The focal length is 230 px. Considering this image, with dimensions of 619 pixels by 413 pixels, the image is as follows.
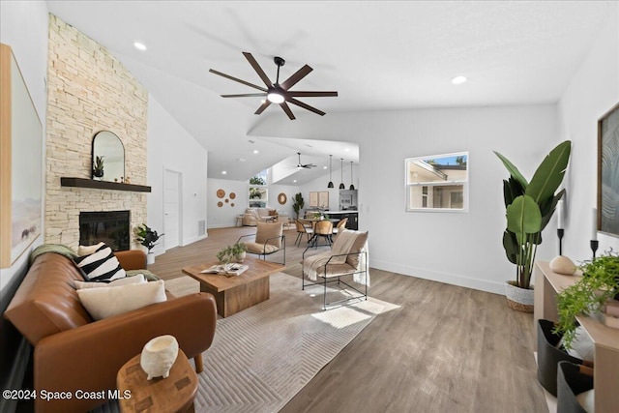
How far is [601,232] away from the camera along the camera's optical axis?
179cm

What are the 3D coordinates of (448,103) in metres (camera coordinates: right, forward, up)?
(2.09, 3.46, 1.55)

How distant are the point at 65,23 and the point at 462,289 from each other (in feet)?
22.3

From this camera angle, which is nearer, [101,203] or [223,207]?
[101,203]

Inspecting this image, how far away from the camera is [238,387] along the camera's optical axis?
162 centimetres

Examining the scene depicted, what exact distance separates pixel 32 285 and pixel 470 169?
15.1 feet

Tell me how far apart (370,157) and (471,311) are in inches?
115

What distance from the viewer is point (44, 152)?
2.94 m

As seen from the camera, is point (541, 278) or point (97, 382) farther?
point (541, 278)

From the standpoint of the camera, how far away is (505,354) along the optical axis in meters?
1.97

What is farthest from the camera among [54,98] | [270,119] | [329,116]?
[270,119]

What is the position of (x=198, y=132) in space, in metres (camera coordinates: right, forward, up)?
(-3.32, 6.89, 2.20)

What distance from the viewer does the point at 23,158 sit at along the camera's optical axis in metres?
1.59

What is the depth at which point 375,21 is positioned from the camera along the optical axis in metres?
2.03

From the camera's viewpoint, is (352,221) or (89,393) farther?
(352,221)

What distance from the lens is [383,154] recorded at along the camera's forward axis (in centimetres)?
433

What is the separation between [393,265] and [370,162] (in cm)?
198

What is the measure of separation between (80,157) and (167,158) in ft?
8.02

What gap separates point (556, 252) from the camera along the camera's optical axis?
2926 millimetres

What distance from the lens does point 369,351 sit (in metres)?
2.01

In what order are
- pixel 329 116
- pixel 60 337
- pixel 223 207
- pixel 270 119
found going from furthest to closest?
pixel 223 207 → pixel 270 119 → pixel 329 116 → pixel 60 337

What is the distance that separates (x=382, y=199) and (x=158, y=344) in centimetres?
400

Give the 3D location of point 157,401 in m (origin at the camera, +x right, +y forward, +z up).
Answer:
(-0.57, 0.86, -0.73)
